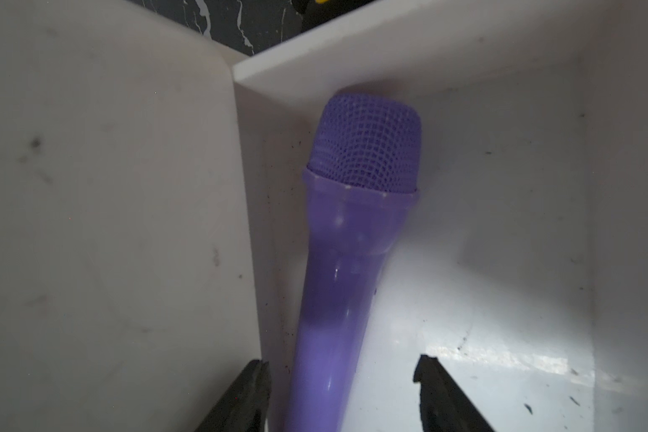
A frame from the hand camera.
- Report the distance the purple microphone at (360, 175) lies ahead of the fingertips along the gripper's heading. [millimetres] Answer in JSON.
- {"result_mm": 35}
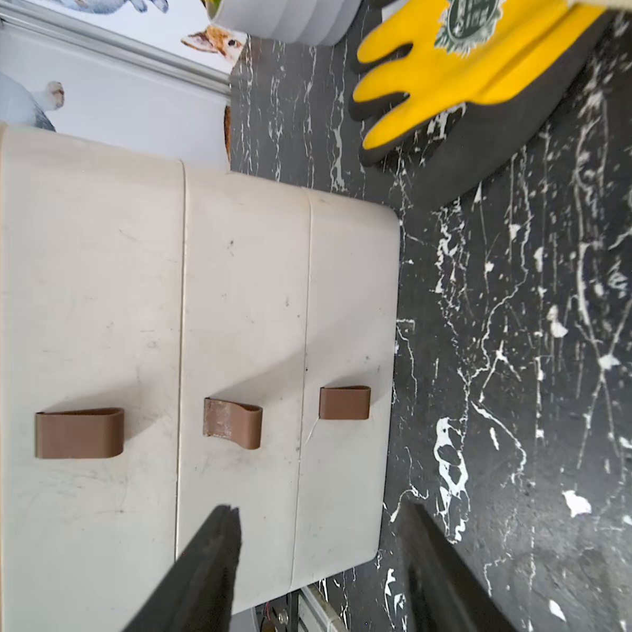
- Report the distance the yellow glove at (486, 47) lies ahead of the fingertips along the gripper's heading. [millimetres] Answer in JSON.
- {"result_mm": 150}
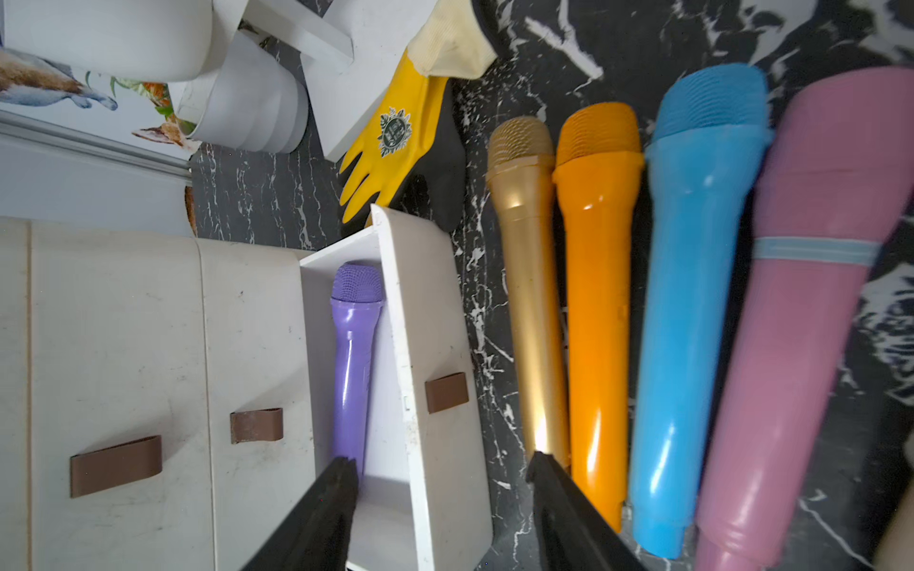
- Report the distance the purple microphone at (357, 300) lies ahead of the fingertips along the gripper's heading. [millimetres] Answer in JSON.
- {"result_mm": 193}
